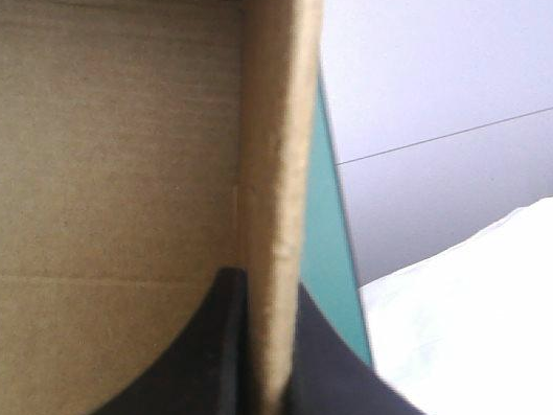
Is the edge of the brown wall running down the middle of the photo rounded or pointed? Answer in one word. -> Rounded
is the spot seen at (x=76, y=152) more distant from the lens than the surface at (x=228, y=414) -> yep
the depth at the surface at (x=494, y=58) (centimeters)? Number only. -> 36.3
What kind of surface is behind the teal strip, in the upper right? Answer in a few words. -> A plain, pale lavender-grey surface
depth from camera for the surface at (x=111, y=406)
In centimeters, please. Number only. -> 6.8
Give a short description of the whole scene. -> A brown cardboard wall with a folded edge fills the left and middle of this close-up view, with dark, blurry gripper parts on either side of the edge at the bottom. To the right are a teal strip, a pale surface crossed by a thin dark line, and something bright white in the lower corner.
